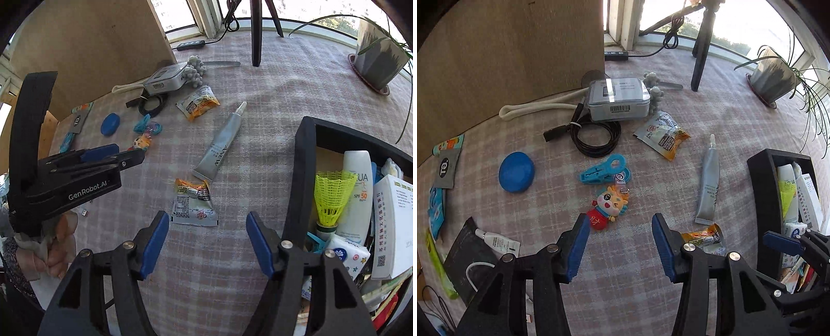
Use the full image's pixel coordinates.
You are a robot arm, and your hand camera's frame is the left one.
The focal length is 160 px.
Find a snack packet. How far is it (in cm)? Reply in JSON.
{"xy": [194, 203], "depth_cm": 19.1}
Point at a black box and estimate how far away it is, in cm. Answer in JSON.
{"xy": [304, 155], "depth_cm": 13.8}
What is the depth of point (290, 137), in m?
0.188
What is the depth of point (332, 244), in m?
0.104
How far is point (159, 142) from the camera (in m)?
0.236
